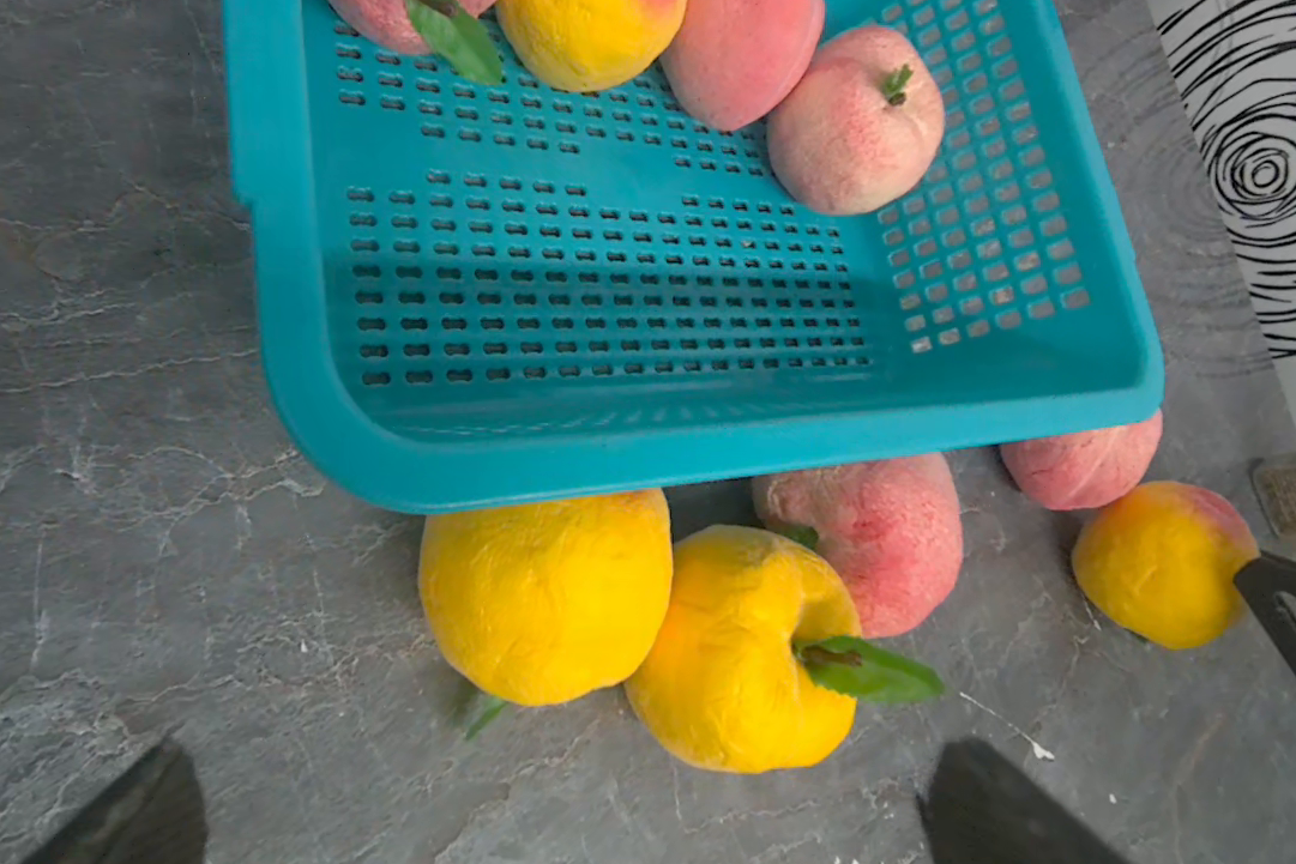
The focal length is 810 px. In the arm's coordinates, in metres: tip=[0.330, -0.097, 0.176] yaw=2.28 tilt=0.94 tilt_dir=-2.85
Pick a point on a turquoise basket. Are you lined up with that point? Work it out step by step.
Turquoise basket: pixel (664, 467)
Going straight down, the gripper lands at: (278, 700)
Gap right in the picture: about 0.063 m
Gap up in the picture: about 0.051 m
Picture right, in the arm's axes = (cos(yaw), sin(yaw)) = (cos(2.28), sin(2.28)) = (-0.651, 0.759)
Picture up, in the arm's axes = (-sin(yaw), cos(yaw)) = (-0.759, -0.651)
Move = gap right * picture right + gap up * picture up = 0.063 * (-0.651, 0.759) + 0.051 * (-0.759, -0.651) = (-0.080, 0.015) m
New position = tip + move = (0.330, -0.097) + (-0.080, 0.015) = (0.250, -0.082) m
Length of the move = sqrt((-0.080)^2 + 0.015^2) = 0.081 m
Lined up (within 0.02 m)? 0.081 >= 0.02, so no
